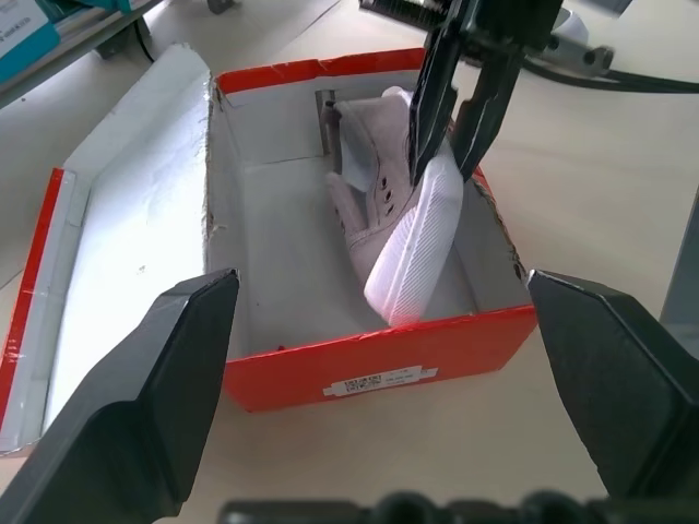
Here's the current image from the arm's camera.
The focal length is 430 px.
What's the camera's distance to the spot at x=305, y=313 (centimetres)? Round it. That's 26 centimetres.
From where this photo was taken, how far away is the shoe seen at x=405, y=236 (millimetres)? Maybe 187 millimetres.
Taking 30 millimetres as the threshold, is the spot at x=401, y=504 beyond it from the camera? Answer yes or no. Yes.
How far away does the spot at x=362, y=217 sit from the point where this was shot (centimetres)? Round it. I'd say 27 centimetres.
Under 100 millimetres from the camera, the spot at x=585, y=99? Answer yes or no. No.
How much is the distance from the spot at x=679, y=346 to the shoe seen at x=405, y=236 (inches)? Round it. Somewhere around 5 inches.
